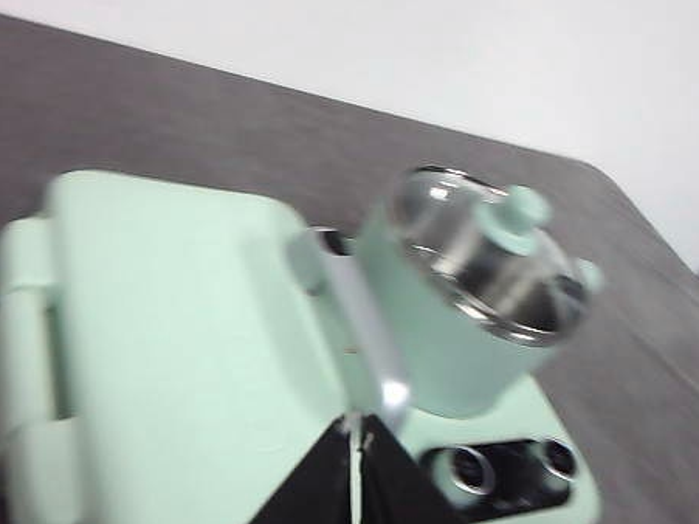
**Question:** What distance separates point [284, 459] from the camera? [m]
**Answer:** 0.334 metres

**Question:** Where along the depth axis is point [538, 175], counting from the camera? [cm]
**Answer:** 100.8 centimetres

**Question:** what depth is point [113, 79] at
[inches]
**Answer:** 25.9 inches

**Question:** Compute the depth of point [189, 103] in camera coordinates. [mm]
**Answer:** 694 millimetres

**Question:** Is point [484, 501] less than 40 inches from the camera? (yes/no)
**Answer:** yes

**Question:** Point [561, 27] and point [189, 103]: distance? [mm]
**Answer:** 500 millimetres

